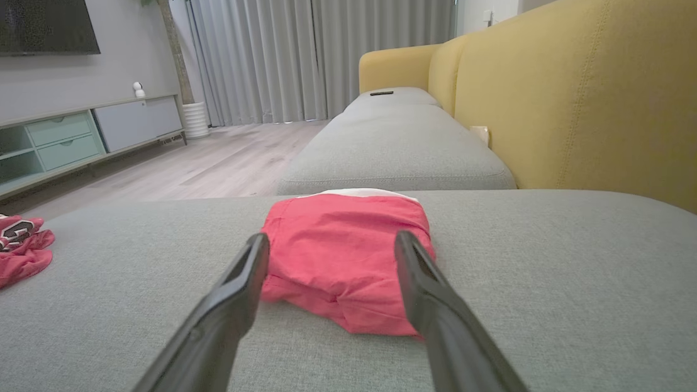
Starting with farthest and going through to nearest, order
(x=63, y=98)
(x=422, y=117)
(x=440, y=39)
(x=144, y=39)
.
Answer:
(x=440, y=39) > (x=144, y=39) > (x=63, y=98) > (x=422, y=117)

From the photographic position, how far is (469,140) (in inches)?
34.65

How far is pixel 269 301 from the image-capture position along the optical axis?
24.8 cm

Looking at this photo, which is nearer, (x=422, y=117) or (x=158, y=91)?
(x=422, y=117)

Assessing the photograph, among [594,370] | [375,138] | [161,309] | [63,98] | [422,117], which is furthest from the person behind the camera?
[63,98]

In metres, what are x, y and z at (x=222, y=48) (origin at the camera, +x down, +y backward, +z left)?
(-1.819, -3.815, 1.554)

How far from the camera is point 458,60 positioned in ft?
5.276

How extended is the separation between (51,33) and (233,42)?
200.4 centimetres

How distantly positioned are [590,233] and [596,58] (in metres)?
0.349

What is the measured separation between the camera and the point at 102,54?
8.372ft

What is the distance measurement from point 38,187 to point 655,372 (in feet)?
9.713

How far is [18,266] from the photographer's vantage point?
321 mm

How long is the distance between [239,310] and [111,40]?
3591 millimetres

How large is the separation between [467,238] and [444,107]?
62.84 inches

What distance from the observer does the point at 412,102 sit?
169.8 centimetres

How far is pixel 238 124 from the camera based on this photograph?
4.146 meters

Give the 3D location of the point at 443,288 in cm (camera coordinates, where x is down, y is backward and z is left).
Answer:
(2.4, -8.2, -2.5)

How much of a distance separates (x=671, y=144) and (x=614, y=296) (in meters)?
0.464

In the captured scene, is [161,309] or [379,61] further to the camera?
[379,61]

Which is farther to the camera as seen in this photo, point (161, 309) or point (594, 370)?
point (161, 309)

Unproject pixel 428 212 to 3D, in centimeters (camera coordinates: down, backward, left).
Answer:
(2.3, -41.2, -10.4)

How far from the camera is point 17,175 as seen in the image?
1664 millimetres

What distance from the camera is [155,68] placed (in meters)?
3.173
